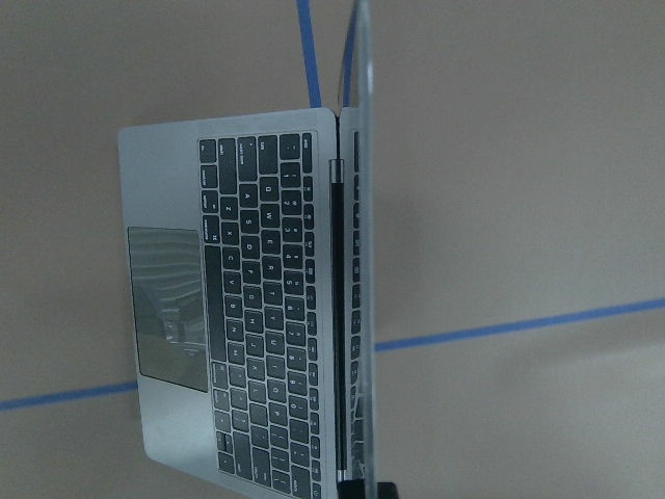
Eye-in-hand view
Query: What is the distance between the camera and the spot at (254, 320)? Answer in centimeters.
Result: 36.2cm
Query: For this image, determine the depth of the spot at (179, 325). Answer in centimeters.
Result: 40.6cm
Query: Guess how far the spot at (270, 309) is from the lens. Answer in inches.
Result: 13.9in
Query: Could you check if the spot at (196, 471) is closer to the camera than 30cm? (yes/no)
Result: no
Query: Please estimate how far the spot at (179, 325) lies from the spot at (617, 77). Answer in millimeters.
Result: 445mm
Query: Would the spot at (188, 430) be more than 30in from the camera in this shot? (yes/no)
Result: no
